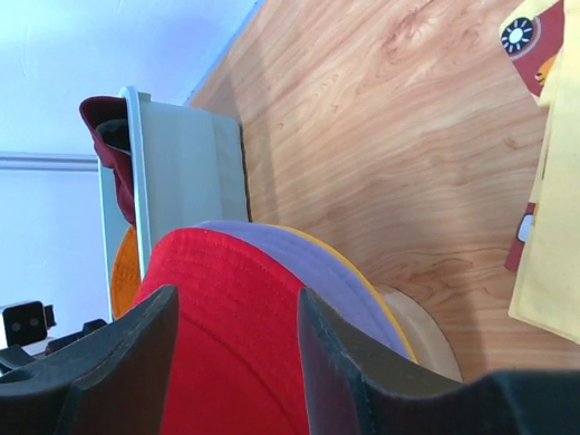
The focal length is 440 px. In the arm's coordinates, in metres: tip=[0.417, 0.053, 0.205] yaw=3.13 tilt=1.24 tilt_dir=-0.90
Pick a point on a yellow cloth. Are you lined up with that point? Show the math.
Yellow cloth: at (564, 290)
Going straight down, the gripper lands at: (535, 271)
Error right in the picture ≈ 0.016 m
Error up in the picture ≈ -0.009 m
Picture right, in the arm's axes = (cos(yaw), sin(yaw)) = (cos(3.13), sin(3.13)) = (-1.000, 0.012)
Picture up, in the arm's axes = (-sin(yaw), cos(yaw)) = (-0.012, -1.000)
Move = error right × picture right + error up × picture up = 0.016 × (-1.000, 0.012) + (-0.009) × (-0.012, -1.000) = (-0.016, 0.009) m
Target = tip + move = (0.417, 0.053) + (-0.016, 0.009) = (0.401, 0.062) m
Distance to move = √((-0.016)² + 0.009²) = 0.018 m
Lined up (within 0.02 m)? 0.018 < 0.02, so yes
